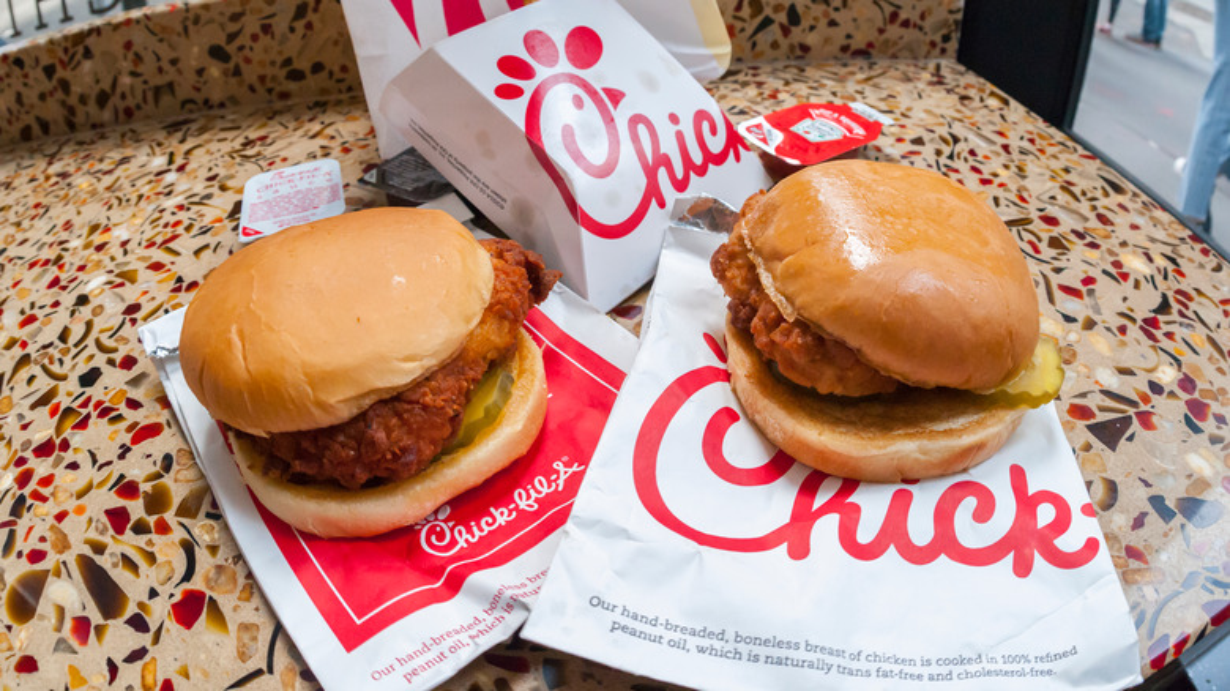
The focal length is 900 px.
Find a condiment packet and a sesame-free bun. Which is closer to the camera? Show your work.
Condiment packet: pixel (812, 131), depth ≈ 43.3 cm
Sesame-free bun: pixel (331, 319), depth ≈ 26.6 cm
Compare the depths: 26.6 < 43.3
Answer: sesame-free bun
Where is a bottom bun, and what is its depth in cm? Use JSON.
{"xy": [420, 486], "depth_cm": 28.0}
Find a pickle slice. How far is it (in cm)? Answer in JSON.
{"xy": [483, 406], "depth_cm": 29.2}
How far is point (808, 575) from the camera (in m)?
0.26
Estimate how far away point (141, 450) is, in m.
0.32
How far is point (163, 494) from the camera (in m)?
0.30
